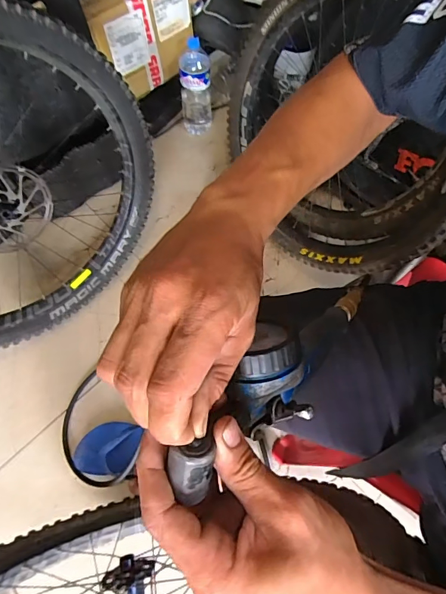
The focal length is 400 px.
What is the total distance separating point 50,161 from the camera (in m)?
0.978

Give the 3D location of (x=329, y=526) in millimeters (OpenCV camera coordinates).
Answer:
(58, 120, 232)

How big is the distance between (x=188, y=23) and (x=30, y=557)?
3.929 feet

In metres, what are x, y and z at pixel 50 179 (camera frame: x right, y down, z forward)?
(-0.432, -0.304, 0.994)

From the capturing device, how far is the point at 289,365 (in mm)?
270

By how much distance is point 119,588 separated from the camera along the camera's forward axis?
52.6cm

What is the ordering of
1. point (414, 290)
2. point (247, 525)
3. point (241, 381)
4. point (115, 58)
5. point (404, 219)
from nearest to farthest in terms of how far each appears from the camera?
point (247, 525)
point (241, 381)
point (414, 290)
point (404, 219)
point (115, 58)

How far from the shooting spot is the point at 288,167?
0.285 meters

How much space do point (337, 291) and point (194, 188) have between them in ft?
2.507

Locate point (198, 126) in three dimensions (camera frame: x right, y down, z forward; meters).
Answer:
(-0.077, -0.558, 1.232)

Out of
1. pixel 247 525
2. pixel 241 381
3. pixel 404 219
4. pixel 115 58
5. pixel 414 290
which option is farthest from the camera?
pixel 115 58

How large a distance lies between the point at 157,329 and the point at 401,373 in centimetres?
31.7

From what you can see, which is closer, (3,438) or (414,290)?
(414,290)

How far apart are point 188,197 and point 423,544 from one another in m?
0.924

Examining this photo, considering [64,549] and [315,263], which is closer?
[64,549]

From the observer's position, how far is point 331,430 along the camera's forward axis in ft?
1.566

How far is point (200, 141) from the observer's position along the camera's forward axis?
4.075 feet

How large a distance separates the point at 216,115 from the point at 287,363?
120.0 cm

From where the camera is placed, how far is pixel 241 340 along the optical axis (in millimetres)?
244

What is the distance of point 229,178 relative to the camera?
0.278 metres

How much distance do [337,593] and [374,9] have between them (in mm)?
878

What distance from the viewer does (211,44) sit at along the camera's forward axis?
42.62 inches

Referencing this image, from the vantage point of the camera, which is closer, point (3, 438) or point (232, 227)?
point (232, 227)
